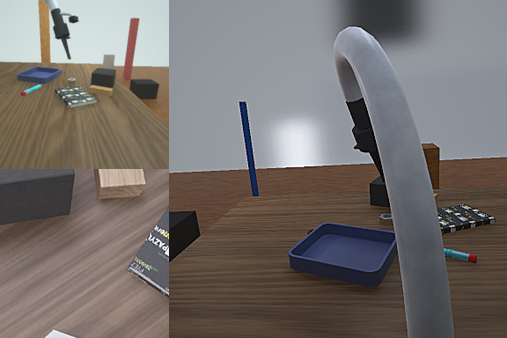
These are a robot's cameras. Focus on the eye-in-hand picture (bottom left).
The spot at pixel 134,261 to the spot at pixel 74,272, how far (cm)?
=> roughly 4.8 cm
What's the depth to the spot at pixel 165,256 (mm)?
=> The depth is 303 mm.
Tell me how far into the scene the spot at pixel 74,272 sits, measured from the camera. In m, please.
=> Its depth is about 0.309 m.
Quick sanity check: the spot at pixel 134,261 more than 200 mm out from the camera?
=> yes
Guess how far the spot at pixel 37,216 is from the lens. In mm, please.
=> 310 mm or so.
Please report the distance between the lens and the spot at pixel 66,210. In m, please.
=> Looks like 0.309 m.
